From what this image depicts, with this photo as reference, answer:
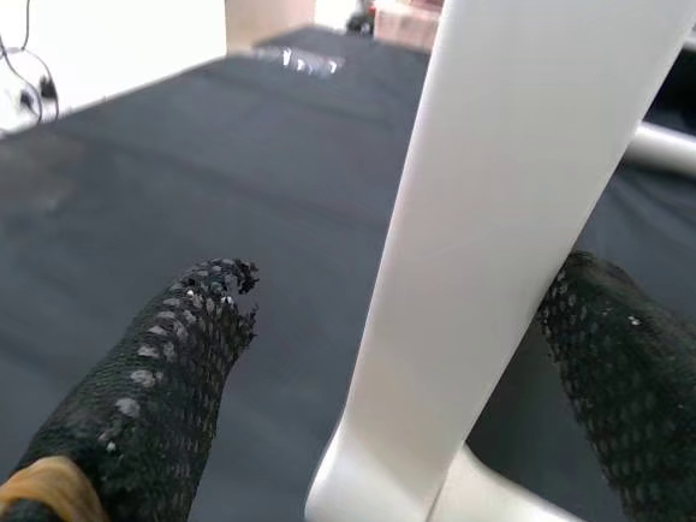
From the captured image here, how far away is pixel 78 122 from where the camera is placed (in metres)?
0.449

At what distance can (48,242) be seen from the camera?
312 mm

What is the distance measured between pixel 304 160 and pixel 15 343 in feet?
0.876

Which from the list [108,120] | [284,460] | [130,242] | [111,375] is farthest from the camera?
[108,120]

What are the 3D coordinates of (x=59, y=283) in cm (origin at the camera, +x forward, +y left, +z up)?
(28.5, 17.1, -1.3)

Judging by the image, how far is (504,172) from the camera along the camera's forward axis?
7.8cm

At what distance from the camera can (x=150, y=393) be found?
63 millimetres

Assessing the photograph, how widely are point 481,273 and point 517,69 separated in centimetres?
3.5

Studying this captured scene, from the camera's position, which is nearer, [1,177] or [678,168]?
[1,177]

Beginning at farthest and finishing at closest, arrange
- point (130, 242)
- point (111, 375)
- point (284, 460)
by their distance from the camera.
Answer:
point (130, 242) > point (284, 460) > point (111, 375)

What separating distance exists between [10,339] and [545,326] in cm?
26.9

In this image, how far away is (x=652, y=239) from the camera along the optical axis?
0.404 metres

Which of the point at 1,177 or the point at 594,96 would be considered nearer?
the point at 594,96

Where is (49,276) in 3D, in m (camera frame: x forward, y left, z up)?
(0.288, 0.178, -0.009)

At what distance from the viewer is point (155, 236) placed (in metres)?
0.330

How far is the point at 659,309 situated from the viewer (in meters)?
0.073

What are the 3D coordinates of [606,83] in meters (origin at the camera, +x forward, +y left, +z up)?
(0.068, -0.036, 0.025)

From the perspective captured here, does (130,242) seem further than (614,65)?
Yes

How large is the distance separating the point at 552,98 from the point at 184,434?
0.233 feet

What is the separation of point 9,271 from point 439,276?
11.61 inches

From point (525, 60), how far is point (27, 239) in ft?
1.105

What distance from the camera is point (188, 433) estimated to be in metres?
0.067

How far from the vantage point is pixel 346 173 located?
1.409 feet
